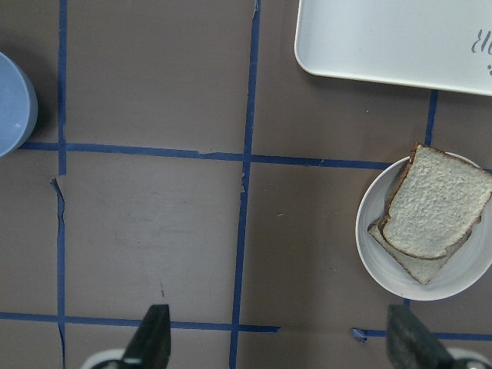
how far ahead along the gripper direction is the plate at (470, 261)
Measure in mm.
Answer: 329
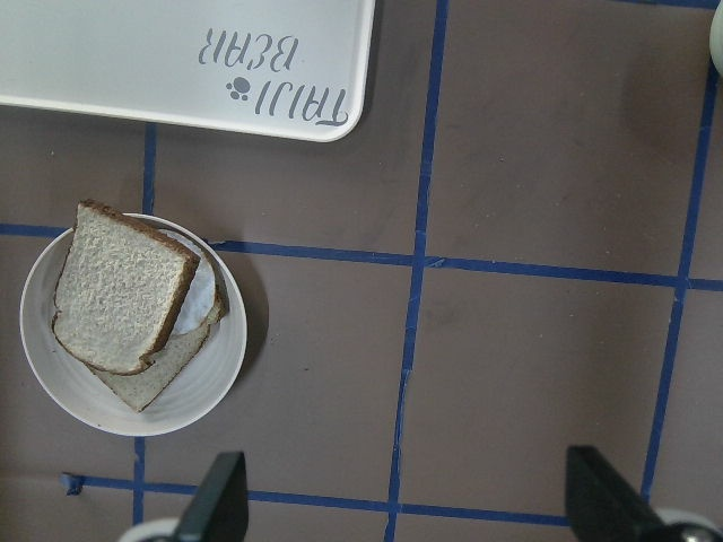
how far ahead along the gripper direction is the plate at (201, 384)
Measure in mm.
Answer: 319
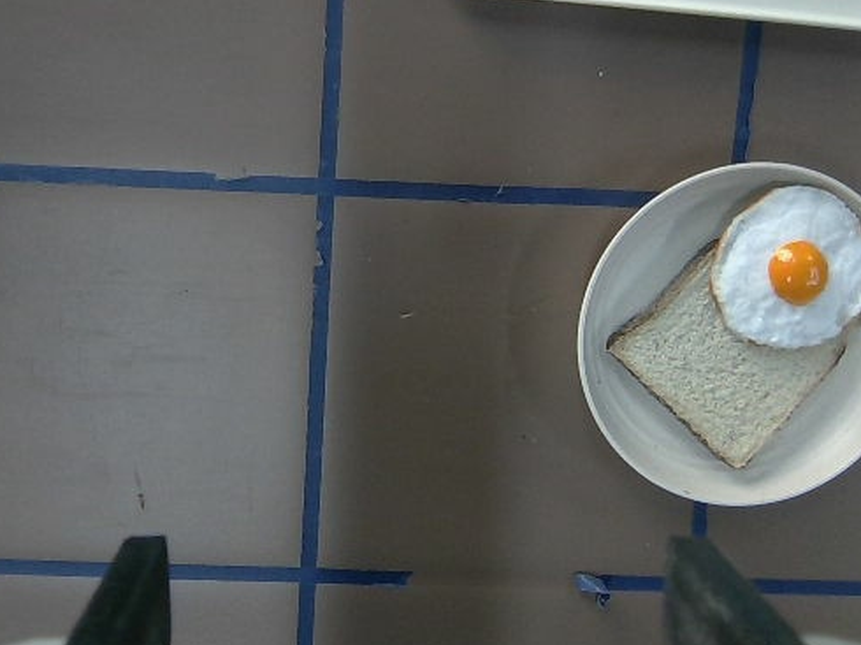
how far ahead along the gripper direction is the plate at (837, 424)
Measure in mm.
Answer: 325
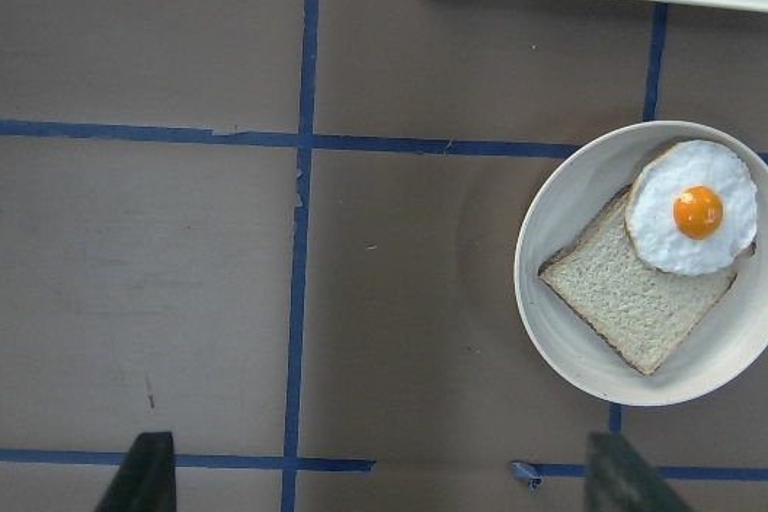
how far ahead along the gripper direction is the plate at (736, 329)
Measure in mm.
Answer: 322
